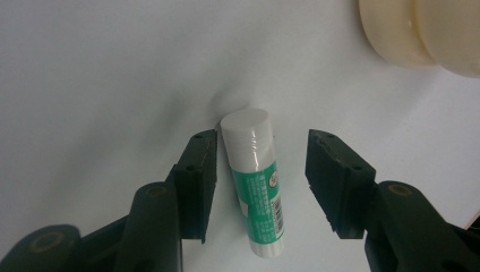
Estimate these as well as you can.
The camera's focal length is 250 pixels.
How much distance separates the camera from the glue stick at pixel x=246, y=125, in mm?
The camera is 123mm from the glue stick at pixel x=246, y=125.
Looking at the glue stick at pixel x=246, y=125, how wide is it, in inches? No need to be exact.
Around 1in, I'd say.
